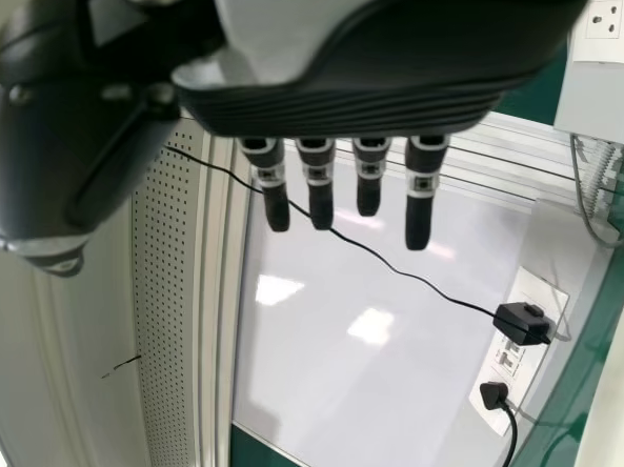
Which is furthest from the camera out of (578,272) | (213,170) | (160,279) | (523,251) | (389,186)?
(160,279)

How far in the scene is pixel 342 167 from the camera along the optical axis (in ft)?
2.071

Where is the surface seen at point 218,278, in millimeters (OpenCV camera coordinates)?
(-192, 91, 791)

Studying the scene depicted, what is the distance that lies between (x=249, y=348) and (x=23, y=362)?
1.668 ft

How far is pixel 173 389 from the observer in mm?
956

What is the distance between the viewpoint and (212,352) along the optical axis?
0.840 m

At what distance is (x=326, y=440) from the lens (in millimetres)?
723

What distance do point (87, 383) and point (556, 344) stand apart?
100.5 centimetres

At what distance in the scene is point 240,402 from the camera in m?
0.852

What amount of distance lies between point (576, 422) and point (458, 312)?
23.4 centimetres

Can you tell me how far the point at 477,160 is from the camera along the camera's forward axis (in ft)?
1.683

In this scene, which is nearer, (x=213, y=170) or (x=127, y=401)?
(x=213, y=170)

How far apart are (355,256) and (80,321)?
0.672 metres

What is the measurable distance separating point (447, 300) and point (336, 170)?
10.70 inches

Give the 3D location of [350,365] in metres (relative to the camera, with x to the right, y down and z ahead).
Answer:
(0.066, 0.233, 0.667)

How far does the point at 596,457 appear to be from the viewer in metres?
0.183

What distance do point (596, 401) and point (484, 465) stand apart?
1.140 feet

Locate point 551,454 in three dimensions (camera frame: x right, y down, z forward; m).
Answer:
(0.282, 0.267, 0.371)

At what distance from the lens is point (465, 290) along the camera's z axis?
21.38 inches

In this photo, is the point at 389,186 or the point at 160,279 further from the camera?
the point at 160,279

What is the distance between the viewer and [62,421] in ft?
2.609

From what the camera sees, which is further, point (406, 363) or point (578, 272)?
point (406, 363)

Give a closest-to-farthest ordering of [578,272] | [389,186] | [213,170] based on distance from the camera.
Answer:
1. [578,272]
2. [389,186]
3. [213,170]
